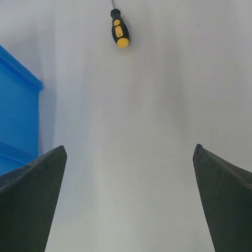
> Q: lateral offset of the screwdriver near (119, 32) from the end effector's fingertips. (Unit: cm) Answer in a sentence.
The side offset from the fingertips to the screwdriver near (119, 32) works out to 1.5 centimetres to the left.
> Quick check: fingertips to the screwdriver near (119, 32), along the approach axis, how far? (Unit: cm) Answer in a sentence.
Along the tool axis, the screwdriver near (119, 32) sits beyond the tool tip by 23.3 centimetres.
